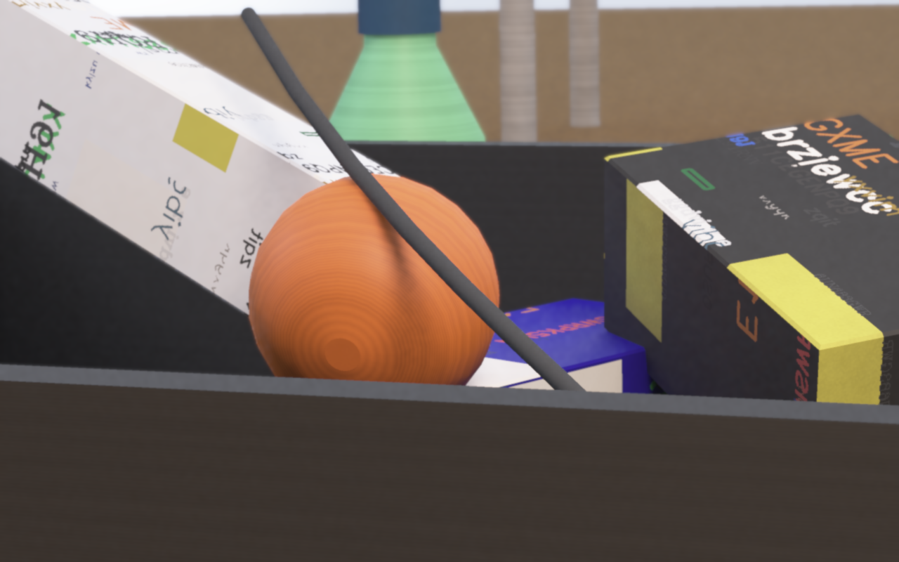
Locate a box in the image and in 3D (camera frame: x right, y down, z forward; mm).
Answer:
(760, 263), at (76, -4, 537)

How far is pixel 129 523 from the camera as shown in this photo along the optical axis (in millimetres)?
363

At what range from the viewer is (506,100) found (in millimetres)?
1744

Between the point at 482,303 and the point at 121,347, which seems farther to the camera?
the point at 121,347

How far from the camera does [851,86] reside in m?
2.55

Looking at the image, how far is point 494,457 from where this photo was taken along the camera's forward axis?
0.34 m

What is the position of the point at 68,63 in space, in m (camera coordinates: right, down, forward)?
(-0.110, -0.063, 0.634)

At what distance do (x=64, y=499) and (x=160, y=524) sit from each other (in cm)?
1.8

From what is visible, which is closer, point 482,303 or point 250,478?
point 250,478

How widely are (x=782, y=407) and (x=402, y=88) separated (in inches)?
17.93

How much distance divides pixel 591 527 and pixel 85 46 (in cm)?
33.5

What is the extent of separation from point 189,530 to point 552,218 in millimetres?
391

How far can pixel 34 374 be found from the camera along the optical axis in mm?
370

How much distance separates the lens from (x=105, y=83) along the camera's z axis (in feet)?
2.05

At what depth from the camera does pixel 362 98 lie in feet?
2.55

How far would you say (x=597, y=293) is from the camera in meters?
0.74

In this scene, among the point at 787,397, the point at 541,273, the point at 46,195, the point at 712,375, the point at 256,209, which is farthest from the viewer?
the point at 46,195

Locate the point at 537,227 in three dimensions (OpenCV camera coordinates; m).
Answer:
(0.030, -0.018, 0.740)
